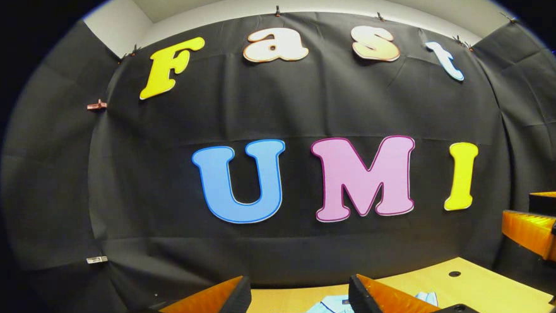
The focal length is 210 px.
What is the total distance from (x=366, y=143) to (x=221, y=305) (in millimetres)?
617

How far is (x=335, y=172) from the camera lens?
0.590m

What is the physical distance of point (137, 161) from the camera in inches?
24.97

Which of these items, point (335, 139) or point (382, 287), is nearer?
point (382, 287)

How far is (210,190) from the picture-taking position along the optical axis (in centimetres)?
61.3

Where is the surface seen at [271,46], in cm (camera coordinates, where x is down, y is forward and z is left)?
(-50.0, 69.3, 4.0)

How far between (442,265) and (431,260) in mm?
69

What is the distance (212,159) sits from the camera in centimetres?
62.0

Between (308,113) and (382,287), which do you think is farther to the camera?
(308,113)

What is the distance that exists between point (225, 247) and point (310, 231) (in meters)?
0.304

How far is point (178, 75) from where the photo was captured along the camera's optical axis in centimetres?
69.4

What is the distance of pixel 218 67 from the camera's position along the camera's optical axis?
684 millimetres

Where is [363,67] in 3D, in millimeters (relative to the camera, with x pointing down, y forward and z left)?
(-393, 647, -302)

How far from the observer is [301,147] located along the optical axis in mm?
608

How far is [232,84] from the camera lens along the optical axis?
65.9cm

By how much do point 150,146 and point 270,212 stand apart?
514 millimetres

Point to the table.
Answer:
(489, 293)
